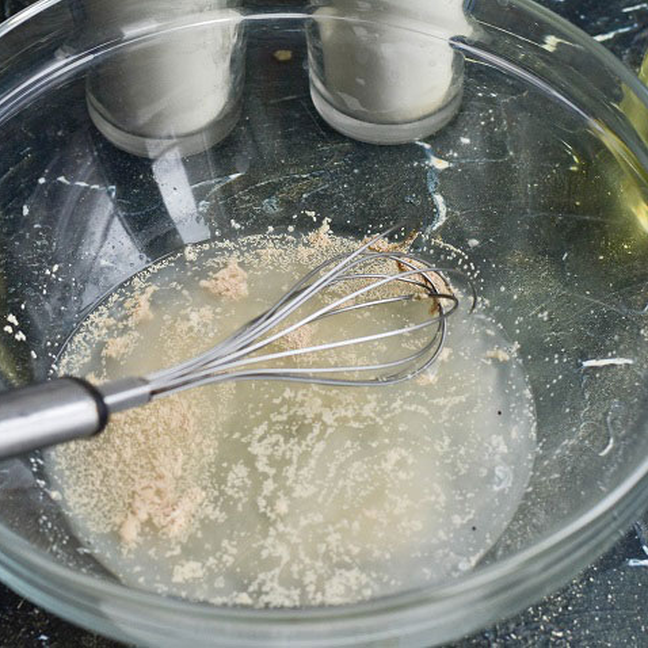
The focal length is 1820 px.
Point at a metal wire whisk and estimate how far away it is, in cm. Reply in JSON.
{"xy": [290, 320], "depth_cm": 59.1}
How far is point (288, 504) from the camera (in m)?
0.543
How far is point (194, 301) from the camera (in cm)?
60.1
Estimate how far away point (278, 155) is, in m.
0.620
